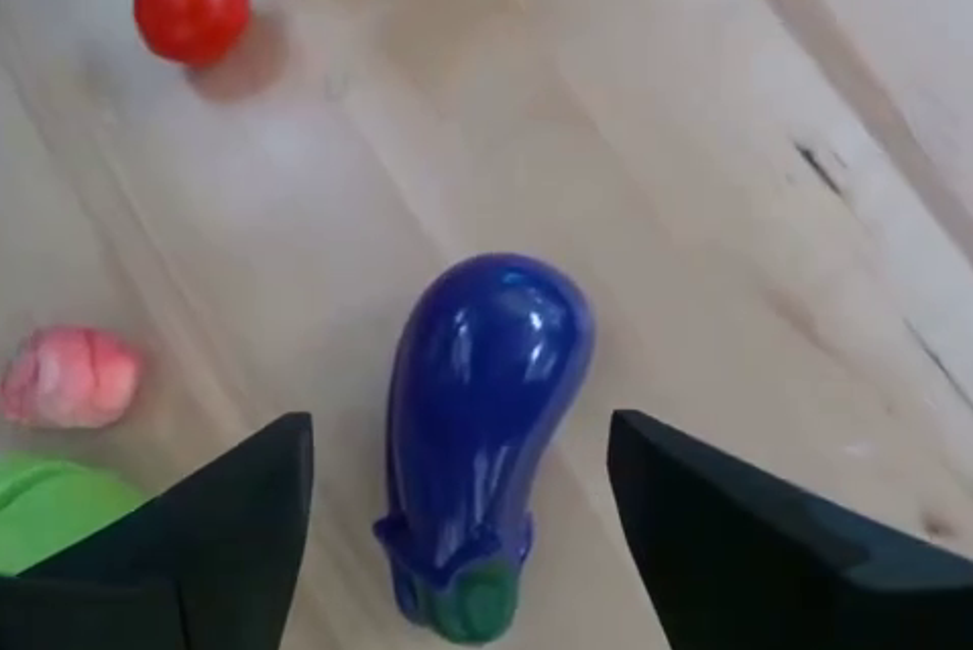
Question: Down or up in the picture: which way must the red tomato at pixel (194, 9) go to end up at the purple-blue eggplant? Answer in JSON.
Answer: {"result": "down"}

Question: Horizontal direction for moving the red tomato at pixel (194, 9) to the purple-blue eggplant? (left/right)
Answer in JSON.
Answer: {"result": "right"}

